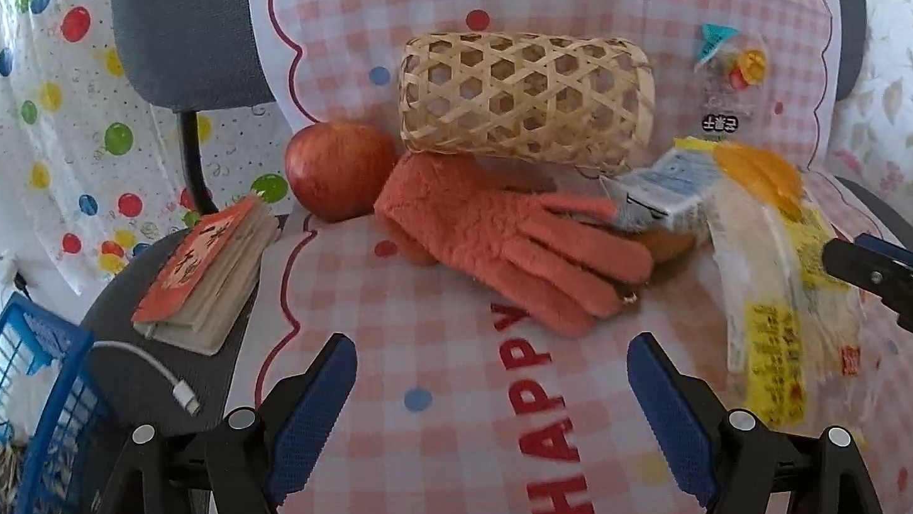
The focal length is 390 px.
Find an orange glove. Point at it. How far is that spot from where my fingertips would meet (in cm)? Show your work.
Where the fingertips would meet: at (488, 338), depth ≈ 13.1 cm
Orange glove: at (505, 242), depth ≈ 18.7 cm
Forward = object depth − fingertip depth = 18.7 − 13.1 = 5.6 cm
Right of the fingertips ≈ 0.8 cm
Down from the fingertips ≈ -3.2 cm
Distance = √(forward² + right² + down²) = √(5.6² + 0.8² + (-3.2)²) = 6.5 cm
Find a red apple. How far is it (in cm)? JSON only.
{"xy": [339, 170], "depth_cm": 23.3}
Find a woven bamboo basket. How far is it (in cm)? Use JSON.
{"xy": [524, 100], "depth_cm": 18.7}
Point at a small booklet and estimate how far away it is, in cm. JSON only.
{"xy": [204, 273], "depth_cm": 16.7}
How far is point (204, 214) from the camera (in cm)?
28.4
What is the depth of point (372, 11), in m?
0.214
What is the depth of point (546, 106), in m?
0.188
